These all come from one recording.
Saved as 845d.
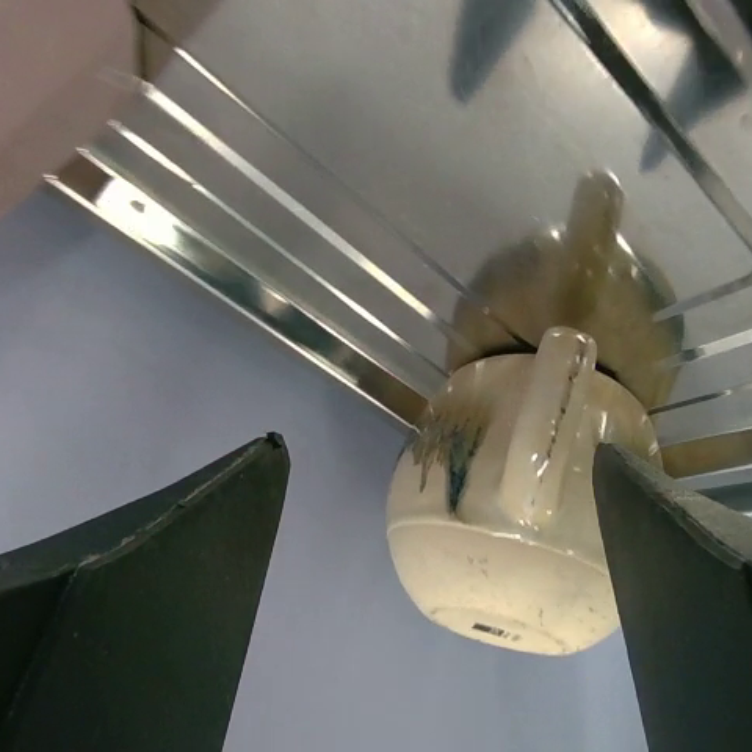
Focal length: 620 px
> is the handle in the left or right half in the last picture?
right
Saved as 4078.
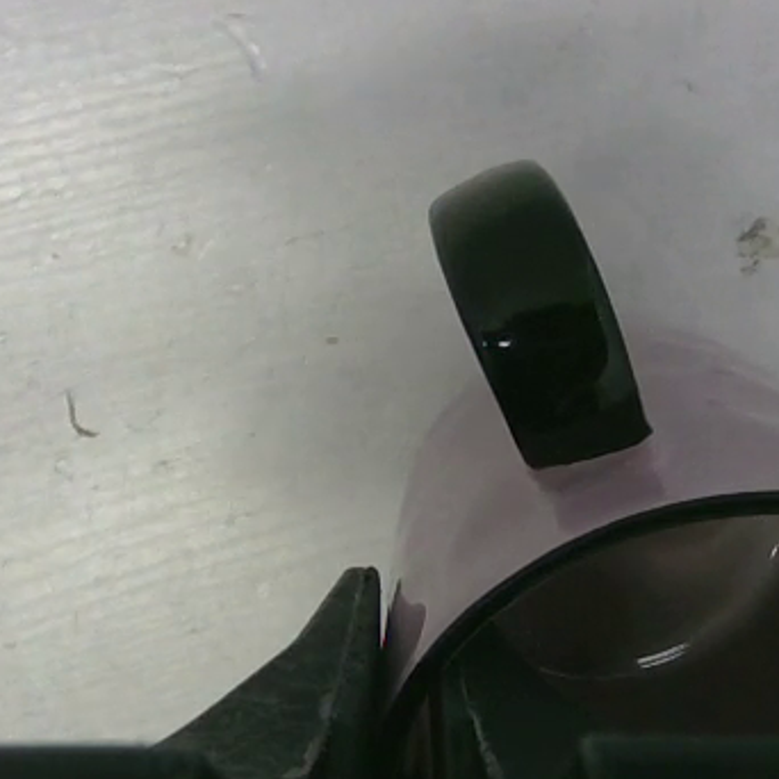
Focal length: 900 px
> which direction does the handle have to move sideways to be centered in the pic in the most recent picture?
left
